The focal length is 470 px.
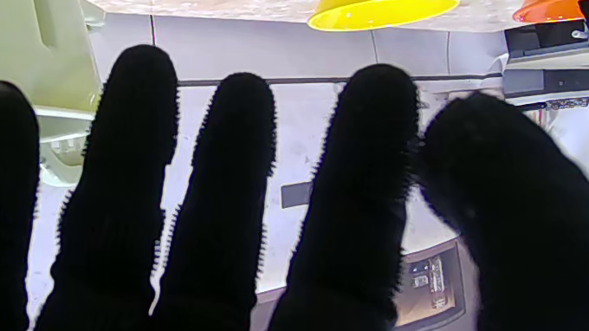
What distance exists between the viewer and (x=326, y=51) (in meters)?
0.851

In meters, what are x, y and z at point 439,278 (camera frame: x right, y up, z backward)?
(0.278, -0.223, -1.081)

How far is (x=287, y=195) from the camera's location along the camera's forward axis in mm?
800

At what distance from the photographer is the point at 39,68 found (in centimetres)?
17.5

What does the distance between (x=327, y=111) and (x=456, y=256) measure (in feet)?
1.481

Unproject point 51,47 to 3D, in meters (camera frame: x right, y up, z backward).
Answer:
(-0.107, 0.052, -0.189)

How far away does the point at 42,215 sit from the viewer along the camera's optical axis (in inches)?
20.84

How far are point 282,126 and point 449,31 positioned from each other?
0.499m

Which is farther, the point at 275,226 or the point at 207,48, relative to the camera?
the point at 275,226

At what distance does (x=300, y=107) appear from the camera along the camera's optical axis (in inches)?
32.09

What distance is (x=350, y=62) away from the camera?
0.894 m

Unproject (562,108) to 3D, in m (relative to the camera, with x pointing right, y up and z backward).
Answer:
(1.227, 0.283, -2.582)

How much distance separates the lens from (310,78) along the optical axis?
0.828m

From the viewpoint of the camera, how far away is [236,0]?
1.935ft

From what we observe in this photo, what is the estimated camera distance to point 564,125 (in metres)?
2.604

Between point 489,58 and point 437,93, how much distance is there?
19.2cm

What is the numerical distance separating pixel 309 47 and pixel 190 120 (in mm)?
273

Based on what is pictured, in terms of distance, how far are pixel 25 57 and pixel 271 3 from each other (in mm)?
495

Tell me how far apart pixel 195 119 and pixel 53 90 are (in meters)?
0.493
